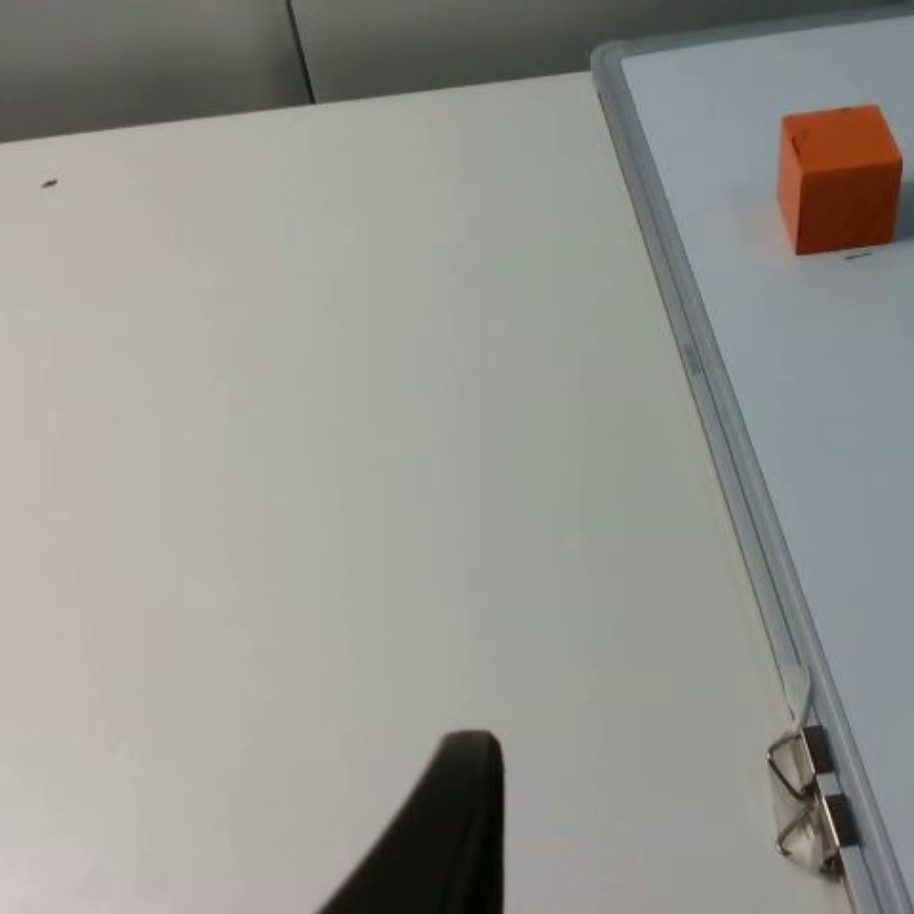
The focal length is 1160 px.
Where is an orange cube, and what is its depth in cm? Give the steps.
Location: (842, 162)
Endpoints: (832, 111), (848, 245)
Size in pixels = √((848 − 832)² + (245 − 111)²) = 135 px
Actual size ≈ 6.7 cm
Depth = focal length × actual size ÷ size in pixels = 1160 × 6.7 ÷ 135 = 57.6 cm
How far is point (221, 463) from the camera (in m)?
0.545
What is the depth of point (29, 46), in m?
0.759
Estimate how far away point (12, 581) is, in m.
0.507
